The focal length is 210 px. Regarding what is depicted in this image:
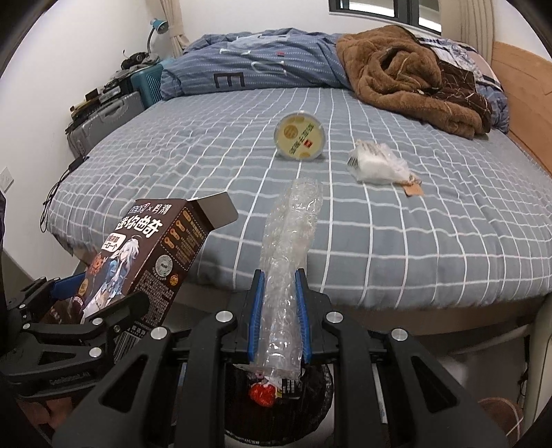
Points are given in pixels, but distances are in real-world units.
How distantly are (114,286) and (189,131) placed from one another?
0.497 m

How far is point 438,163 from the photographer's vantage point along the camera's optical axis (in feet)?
1.125

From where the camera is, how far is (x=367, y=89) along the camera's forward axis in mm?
612

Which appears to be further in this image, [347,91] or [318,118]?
[347,91]

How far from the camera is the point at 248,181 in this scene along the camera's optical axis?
31.2 cm

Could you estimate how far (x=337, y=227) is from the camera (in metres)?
0.240

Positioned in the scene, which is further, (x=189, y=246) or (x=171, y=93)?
(x=171, y=93)

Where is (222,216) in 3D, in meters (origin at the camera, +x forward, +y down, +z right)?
(0.181, -0.007, -0.052)

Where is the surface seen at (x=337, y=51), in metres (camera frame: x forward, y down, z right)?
(0.680, -0.759, 0.248)

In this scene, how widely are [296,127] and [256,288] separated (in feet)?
0.944

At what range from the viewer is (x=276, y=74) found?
2.507ft

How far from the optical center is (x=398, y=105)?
1.768ft

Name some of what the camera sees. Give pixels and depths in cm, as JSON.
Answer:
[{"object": "round yellow lidded cup", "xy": [299, 141], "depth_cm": 32.8}, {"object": "white plastic-wrapped packet", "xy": [376, 162], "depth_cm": 28.3}, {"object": "black trash bin", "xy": [311, 393], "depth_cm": 35.7}, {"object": "brown fleece blanket", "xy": [407, 79], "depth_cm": 53.9}, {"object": "blue striped duvet", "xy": [259, 72], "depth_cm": 76.9}, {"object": "bed", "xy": [414, 224], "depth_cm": 23.7}]

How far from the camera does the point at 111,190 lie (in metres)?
0.338

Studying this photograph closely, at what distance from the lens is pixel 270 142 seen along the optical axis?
0.404 m

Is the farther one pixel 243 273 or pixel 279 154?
pixel 279 154

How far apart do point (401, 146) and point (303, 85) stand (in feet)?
2.073

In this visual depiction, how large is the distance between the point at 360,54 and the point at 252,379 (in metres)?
1.227
